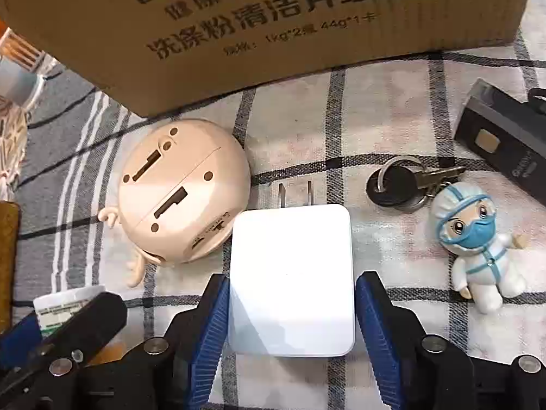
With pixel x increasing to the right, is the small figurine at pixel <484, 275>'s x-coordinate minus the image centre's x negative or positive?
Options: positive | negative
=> positive
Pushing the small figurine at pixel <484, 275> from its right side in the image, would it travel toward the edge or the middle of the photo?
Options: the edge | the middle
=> the middle
